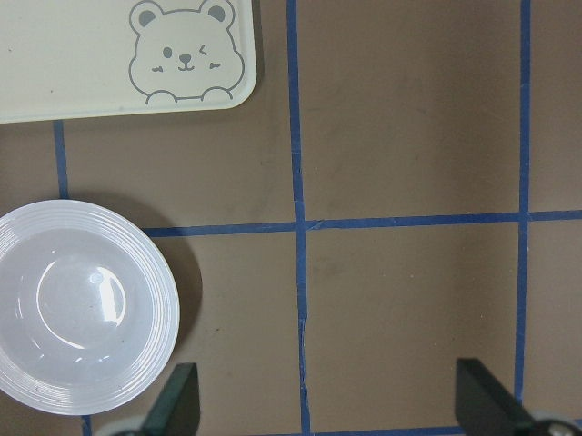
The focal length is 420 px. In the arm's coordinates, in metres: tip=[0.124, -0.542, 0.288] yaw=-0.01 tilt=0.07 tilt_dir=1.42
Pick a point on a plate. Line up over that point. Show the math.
Plate: pixel (89, 308)
Where the gripper would land: (302, 259)
Offset right in the picture ≈ -0.231 m
Offset up in the picture ≈ -0.048 m
Picture right, in the arm's axes = (cos(yaw), sin(yaw)) = (cos(-0.01), sin(-0.01)) = (1.000, -0.010)
Picture up, in the arm's axes = (-sin(yaw), cos(yaw)) = (0.010, 1.000)
Move = offset right × picture right + offset up × picture up = -0.231 × (1.000, -0.010) + (-0.048) × (0.010, 1.000) = (-0.231, -0.046) m
Goal = tip + move = (0.124, -0.542) + (-0.231, -0.046) = (-0.107, -0.588) m
Length of the move = √((-0.231)² + (-0.046)²) = 0.236 m
Already lined up (within 0.02 m)? 0.236 ≥ 0.02, so no
